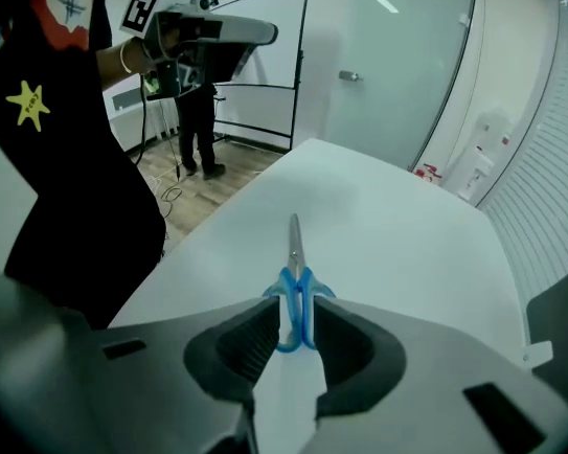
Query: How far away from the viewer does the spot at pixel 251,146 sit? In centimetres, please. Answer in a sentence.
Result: The spot at pixel 251,146 sits 205.2 centimetres from the camera.
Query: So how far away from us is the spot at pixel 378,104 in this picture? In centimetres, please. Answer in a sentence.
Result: Looking through the camera, the spot at pixel 378,104 is about 95.2 centimetres away.
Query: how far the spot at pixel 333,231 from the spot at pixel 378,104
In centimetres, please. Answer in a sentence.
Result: The spot at pixel 333,231 and the spot at pixel 378,104 sit about 143.9 centimetres from each other.
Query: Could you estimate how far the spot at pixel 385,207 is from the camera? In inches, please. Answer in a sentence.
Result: The camera sees the spot at pixel 385,207 at a depth of 9.4 inches.
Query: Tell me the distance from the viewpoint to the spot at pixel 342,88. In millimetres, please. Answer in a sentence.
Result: The depth of the spot at pixel 342,88 is 1034 millimetres.
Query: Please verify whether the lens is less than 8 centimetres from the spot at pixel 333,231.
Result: no
